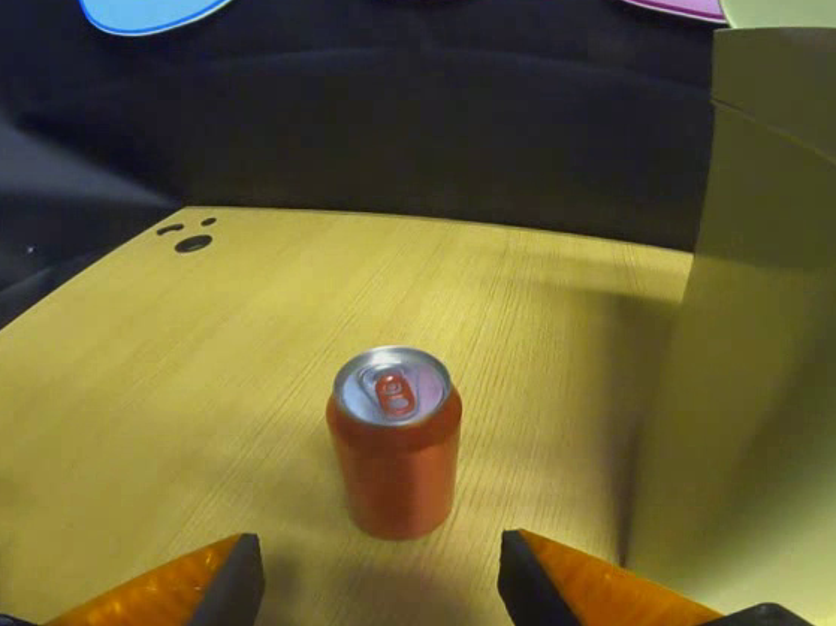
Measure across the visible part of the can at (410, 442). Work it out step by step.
True size ≈ 5.5 cm
Endpoints: (334, 442), (456, 442)
Apparent size = 456 - 334 = 122 px
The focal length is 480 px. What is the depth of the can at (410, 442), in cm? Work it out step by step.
Distance = focal length × true size / apparent size = 480 × 5.5 / 122 = 21.6 cm
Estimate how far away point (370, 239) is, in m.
0.579
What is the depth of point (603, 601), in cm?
9.2
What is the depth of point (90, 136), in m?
0.603
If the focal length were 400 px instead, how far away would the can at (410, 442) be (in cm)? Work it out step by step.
Distance = focal length × true size / apparent size = 400 × 5.5 / 122 = 18.0 cm
